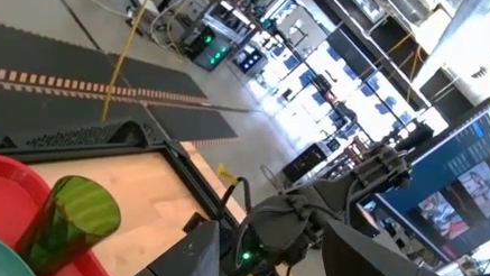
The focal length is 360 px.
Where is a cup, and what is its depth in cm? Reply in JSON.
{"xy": [75, 221], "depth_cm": 42.0}
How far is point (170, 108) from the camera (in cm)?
306.7
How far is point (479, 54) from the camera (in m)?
3.718
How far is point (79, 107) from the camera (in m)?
2.107
